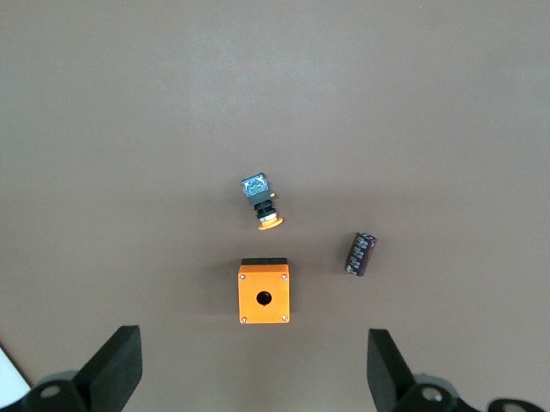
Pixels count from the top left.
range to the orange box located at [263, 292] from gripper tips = 40.5 cm
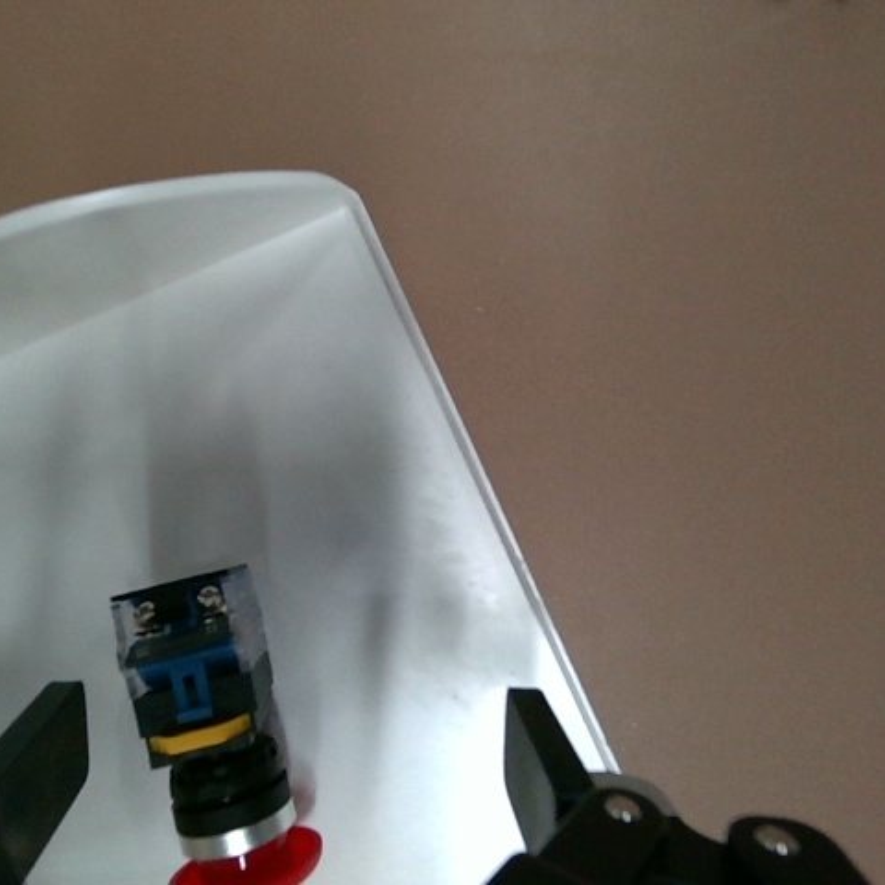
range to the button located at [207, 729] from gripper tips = 2.4 cm
